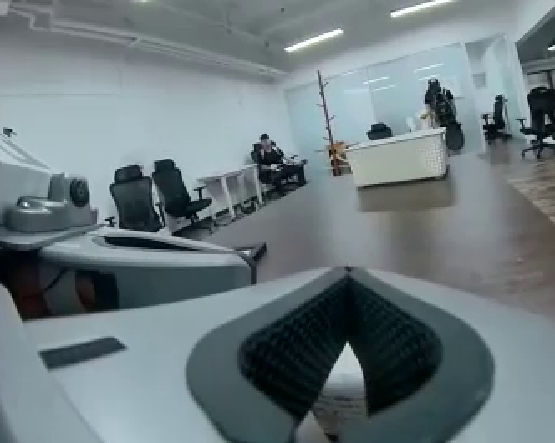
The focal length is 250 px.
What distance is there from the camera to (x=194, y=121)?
4.200 m

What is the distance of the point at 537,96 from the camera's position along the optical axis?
1971 mm

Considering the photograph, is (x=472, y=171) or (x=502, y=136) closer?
(x=472, y=171)

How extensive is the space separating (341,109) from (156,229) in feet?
13.323

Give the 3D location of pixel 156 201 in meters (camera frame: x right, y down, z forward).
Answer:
(-1.694, -0.218, 3.609)

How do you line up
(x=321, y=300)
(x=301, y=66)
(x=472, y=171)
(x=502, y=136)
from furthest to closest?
(x=301, y=66) > (x=502, y=136) > (x=472, y=171) > (x=321, y=300)

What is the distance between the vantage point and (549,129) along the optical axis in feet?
6.594

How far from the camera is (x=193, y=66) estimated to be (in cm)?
407.0

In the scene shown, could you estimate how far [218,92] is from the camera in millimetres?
4488

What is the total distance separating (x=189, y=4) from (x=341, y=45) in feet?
10.288

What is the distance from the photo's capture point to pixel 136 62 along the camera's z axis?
336.1 centimetres

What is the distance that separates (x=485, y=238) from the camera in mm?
302

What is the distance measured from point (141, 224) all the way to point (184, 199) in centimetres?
79.3

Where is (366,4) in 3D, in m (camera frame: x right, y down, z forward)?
(1.527, -4.212, 3.527)

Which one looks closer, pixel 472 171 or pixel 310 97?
pixel 472 171

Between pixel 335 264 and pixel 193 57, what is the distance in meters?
4.626

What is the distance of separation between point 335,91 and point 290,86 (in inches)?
46.61

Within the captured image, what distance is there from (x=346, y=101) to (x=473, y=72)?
2799mm

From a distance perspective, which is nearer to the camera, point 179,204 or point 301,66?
point 179,204

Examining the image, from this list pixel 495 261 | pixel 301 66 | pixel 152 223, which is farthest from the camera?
pixel 301 66

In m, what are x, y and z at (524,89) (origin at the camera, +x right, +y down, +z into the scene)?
(4.296, -2.130, 2.640)

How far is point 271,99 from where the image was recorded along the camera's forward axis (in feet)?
17.927

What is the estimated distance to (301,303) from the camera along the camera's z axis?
0.089 m
